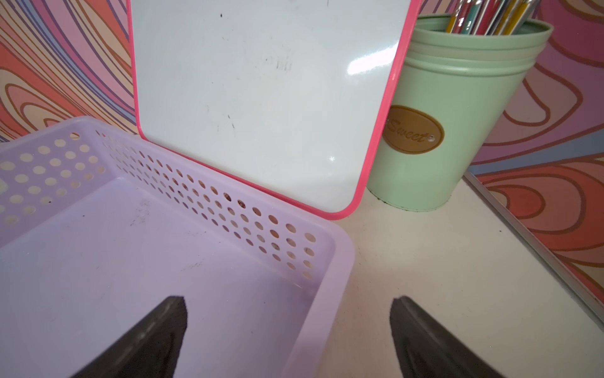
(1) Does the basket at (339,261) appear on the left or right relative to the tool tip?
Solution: right
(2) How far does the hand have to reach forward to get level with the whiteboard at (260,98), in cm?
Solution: 13.1
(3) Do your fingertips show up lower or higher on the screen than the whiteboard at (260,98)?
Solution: lower
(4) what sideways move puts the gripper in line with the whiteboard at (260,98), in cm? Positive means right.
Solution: -2.8
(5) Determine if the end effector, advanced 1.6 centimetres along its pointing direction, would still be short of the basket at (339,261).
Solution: yes
